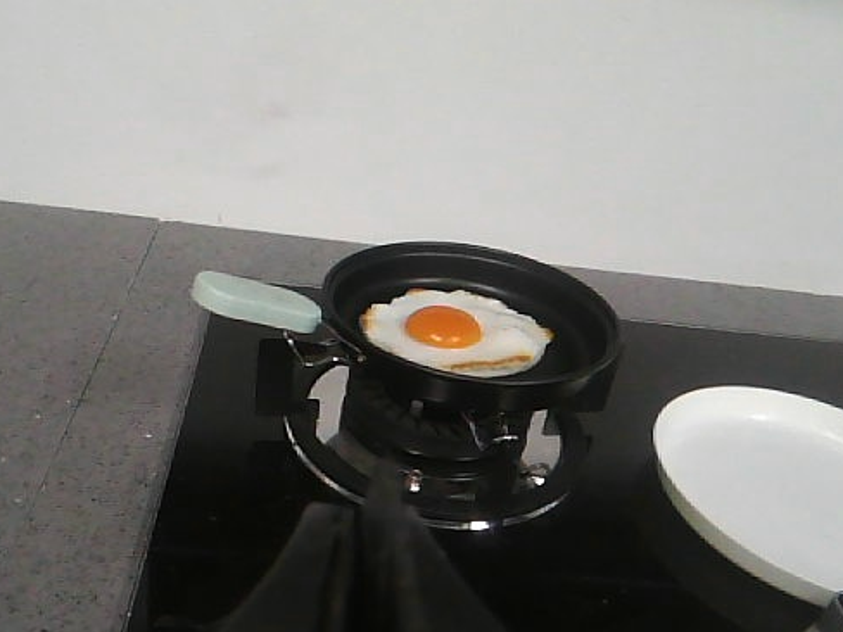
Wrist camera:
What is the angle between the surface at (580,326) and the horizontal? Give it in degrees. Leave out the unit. 45
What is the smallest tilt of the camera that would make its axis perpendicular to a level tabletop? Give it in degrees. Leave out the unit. 62
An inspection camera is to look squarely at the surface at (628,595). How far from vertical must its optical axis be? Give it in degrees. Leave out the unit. 0
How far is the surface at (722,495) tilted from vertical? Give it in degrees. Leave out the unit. 88
